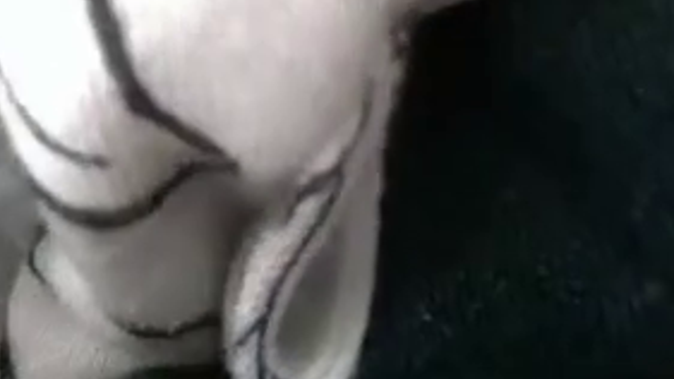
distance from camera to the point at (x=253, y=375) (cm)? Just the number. 6.5
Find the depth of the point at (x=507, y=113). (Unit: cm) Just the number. 7.3
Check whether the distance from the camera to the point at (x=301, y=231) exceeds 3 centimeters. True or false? True
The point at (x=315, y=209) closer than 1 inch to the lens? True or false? False
